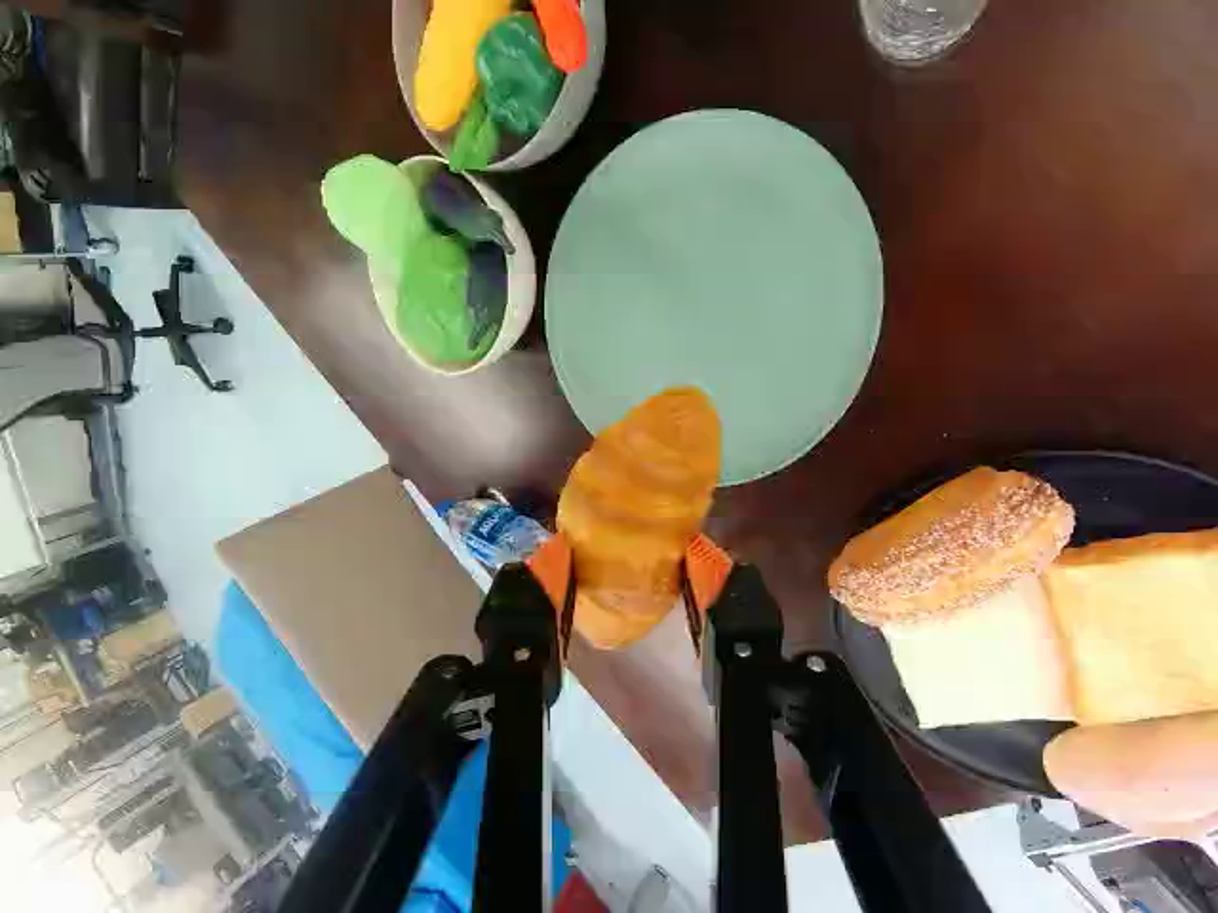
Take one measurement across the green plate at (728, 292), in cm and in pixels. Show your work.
Actual size ≈ 24.6 cm
Endpoints: (562, 226), (871, 350)
Size in pixels = √((871 - 562)² + (350 - 226)²) = 333 px
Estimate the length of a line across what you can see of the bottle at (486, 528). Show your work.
Actual size ≈ 5.6 cm
Endpoints: (468, 547), (508, 507)
Size in pixels = √((508 - 468)² + (547 - 507)²) = 57 px
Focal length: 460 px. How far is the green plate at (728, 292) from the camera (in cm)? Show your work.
Depth = focal length · actual size / size in pixels = 460 · 24.6 / 333 = 34.0 cm
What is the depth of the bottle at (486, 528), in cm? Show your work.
Depth = focal length · actual size / size in pixels = 460 · 5.6 / 57 = 45.2 cm
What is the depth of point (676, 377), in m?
0.37
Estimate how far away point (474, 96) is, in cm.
32.0
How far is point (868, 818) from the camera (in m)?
0.09
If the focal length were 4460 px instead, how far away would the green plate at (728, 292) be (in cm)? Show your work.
Depth = focal length · actual size / size in pixels = 4460 · 24.6 / 333 = 329.5 cm
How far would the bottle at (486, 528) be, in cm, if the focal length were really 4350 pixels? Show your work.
Depth = focal length · actual size / size in pixels = 4350 · 5.6 / 57 = 427.4 cm
